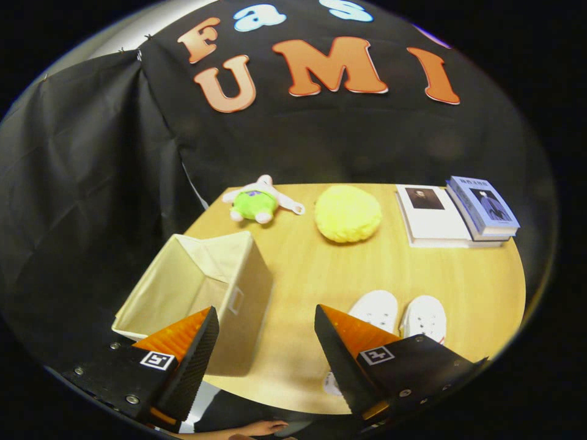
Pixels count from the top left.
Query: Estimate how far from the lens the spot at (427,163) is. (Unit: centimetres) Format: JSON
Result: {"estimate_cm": 61.8}
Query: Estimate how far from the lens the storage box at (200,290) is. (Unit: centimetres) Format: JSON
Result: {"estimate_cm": 41.5}
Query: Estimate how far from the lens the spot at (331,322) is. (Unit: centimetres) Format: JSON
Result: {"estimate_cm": 11.0}
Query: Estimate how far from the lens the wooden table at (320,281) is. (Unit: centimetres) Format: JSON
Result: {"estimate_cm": 41.2}
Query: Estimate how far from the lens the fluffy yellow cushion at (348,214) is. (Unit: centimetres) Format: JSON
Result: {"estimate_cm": 43.2}
